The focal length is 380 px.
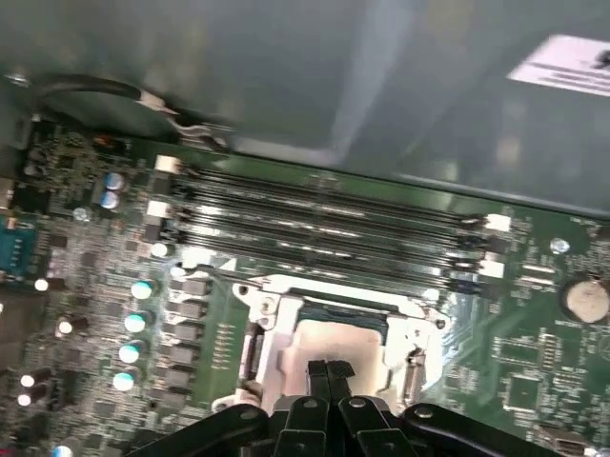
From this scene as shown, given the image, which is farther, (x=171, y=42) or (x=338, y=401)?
(x=338, y=401)

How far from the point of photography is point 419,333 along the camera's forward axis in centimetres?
17.3

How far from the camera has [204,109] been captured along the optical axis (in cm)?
14.3

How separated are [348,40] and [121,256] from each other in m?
0.145

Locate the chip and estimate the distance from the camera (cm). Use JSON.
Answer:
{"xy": [329, 340], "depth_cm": 17.0}

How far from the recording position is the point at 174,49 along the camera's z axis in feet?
0.334

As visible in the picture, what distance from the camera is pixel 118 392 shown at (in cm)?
17.5

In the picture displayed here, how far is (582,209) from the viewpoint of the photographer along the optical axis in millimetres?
177

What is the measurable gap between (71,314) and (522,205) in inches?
8.75

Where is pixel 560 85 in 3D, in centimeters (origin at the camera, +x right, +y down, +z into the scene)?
(5.6, -3.2, 8.1)

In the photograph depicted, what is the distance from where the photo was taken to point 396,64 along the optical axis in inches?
3.35

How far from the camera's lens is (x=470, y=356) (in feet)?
0.586

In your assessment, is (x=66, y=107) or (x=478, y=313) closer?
(x=66, y=107)

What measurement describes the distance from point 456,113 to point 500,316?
0.389 ft

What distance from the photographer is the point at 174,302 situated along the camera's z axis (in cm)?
17.7

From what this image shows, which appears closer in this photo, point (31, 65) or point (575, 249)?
point (31, 65)

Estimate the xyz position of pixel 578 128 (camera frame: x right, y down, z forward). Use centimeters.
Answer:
(7.3, -2.8, 9.9)

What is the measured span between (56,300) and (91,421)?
0.059m
